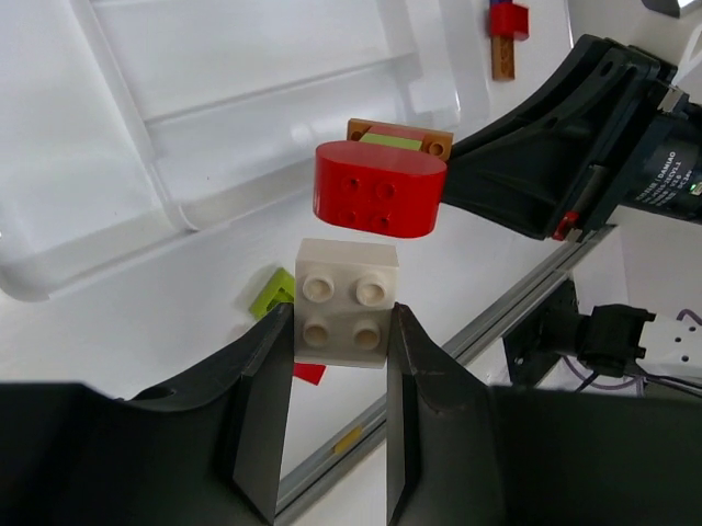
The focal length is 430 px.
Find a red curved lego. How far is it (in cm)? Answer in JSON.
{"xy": [378, 189], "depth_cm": 19.2}
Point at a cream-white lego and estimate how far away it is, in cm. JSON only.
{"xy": [344, 278], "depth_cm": 13.3}
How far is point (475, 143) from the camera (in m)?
0.26
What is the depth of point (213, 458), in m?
0.07
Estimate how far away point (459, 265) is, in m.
0.53
